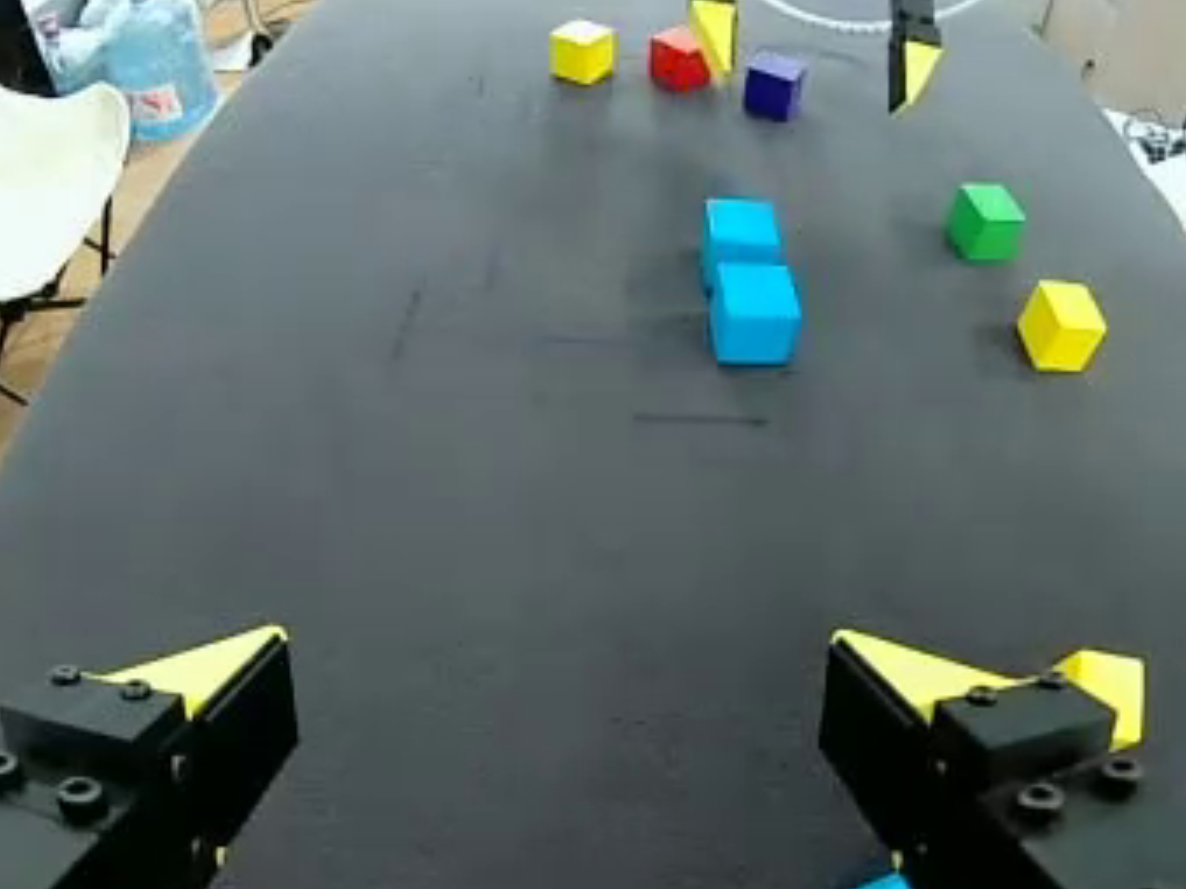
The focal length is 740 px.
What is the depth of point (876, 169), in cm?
39.6
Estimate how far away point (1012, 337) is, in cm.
31.0
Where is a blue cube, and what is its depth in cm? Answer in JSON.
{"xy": [757, 306], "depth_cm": 28.3}
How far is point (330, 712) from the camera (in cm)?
21.3
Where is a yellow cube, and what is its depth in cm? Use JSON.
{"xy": [1061, 323], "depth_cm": 27.5}
